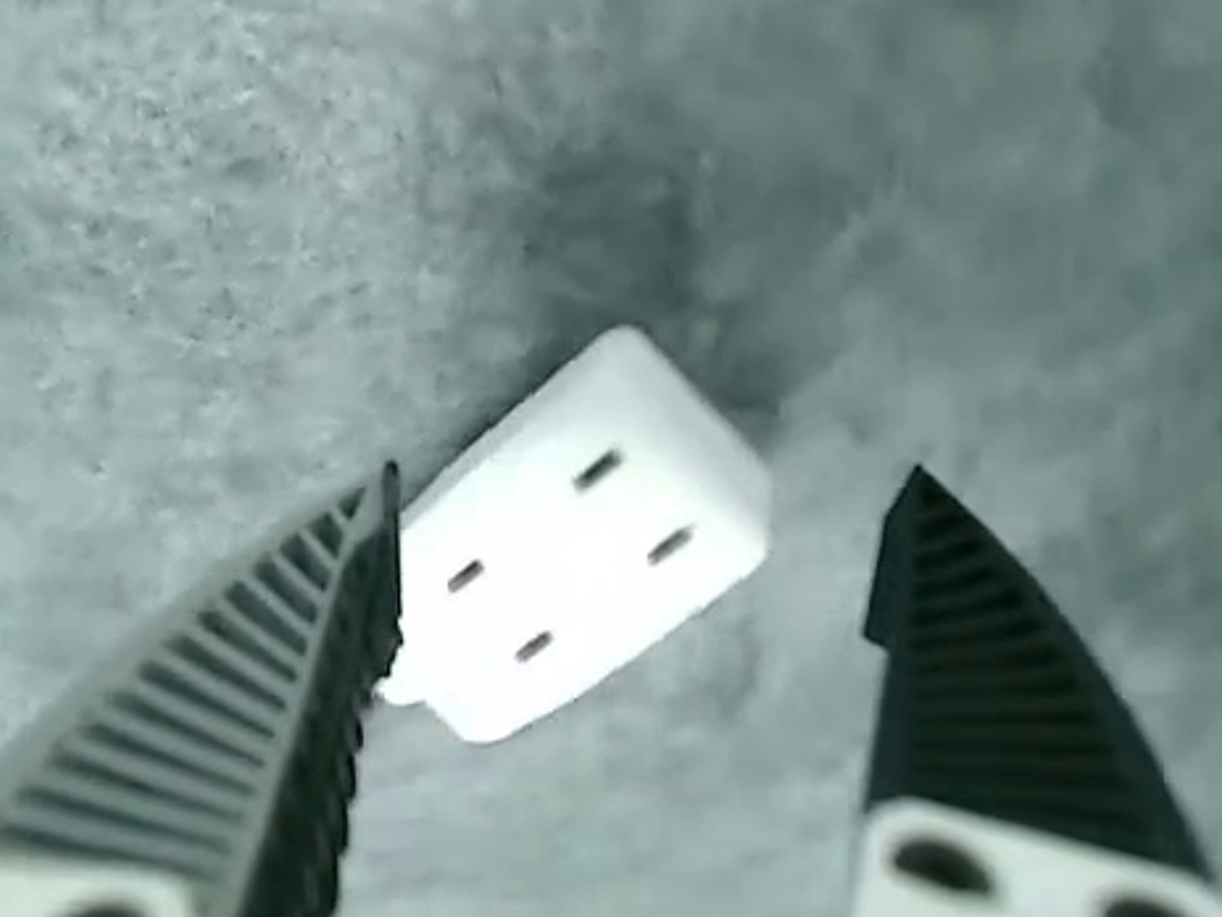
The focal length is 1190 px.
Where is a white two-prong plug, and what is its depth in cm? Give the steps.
Pixel: (604, 515)
Opposite edges: (466, 453), (636, 655)
Apparent size = sqrt((636 - 466)**2 + (655 - 453)**2) = 264 px
True size ~ 3.0 cm
Distance from the camera = focal length * true size / apparent size = 1190 * 3.0 / 264 = 13.5 cm
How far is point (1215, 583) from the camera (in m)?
0.145
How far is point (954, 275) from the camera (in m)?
0.138
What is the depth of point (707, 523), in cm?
13.0
